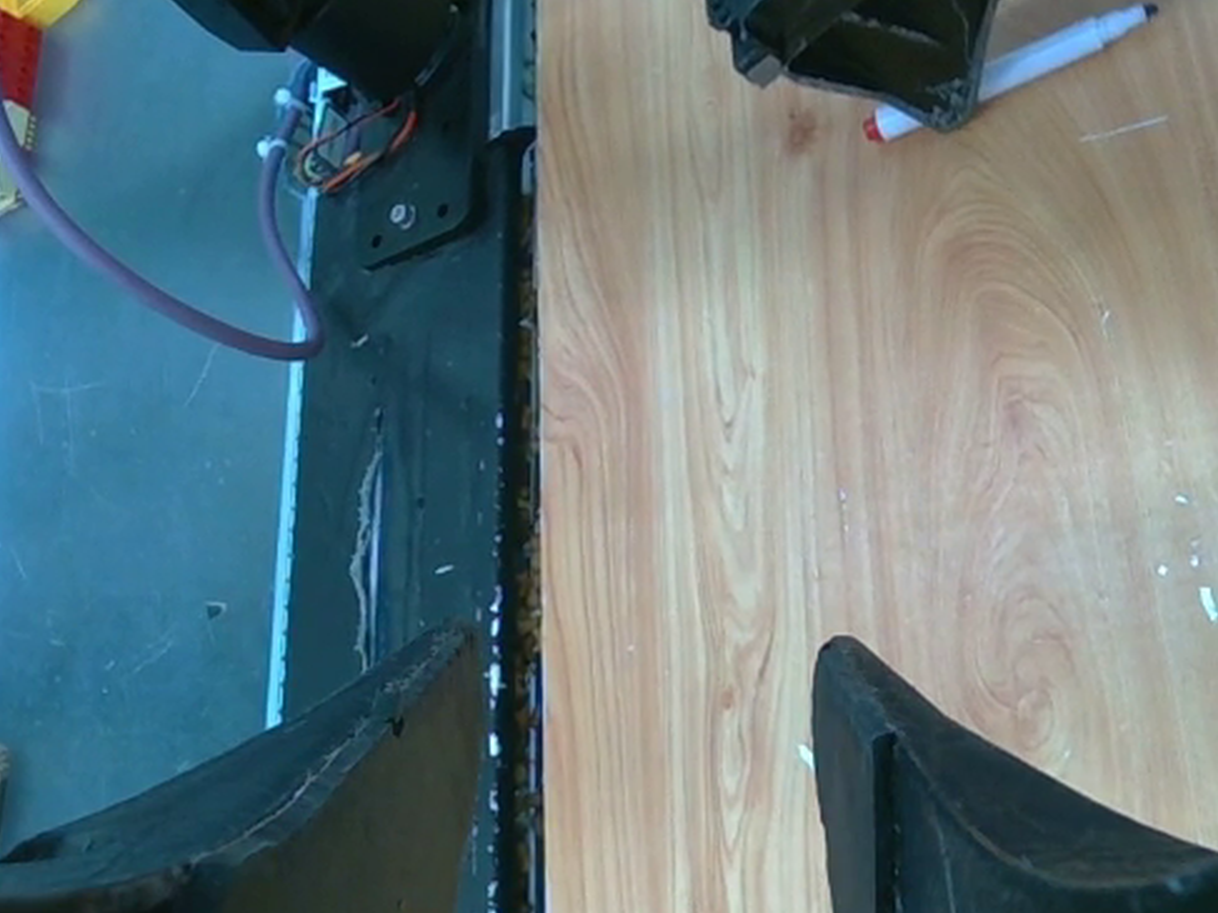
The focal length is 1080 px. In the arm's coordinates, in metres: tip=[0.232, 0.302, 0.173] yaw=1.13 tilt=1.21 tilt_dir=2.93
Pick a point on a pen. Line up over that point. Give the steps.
Pen: pixel (1076, 41)
Going straight down, the gripper lands at: (987, 728)
Gap right in the picture: about 0.042 m
Gap up in the picture: about 0.189 m
Picture right, in the arm's axes = (cos(yaw), sin(yaw)) = (cos(1.13), sin(1.13)) = (0.427, 0.904)
Picture up, in the arm's axes = (-sin(yaw), cos(yaw)) = (-0.904, 0.427)
Move = gap right * picture right + gap up * picture up = 0.042 * (0.427, 0.904) + 0.189 * (-0.904, 0.427) = (-0.153, 0.119) m
New position = tip + move = (0.232, 0.302) + (-0.153, 0.119) = (0.079, 0.421) m
Distance to move = sqrt((-0.153)^2 + 0.119^2) = 0.194 m
Already lined up (within 0.02 m)? 0.194 >= 0.02, so no
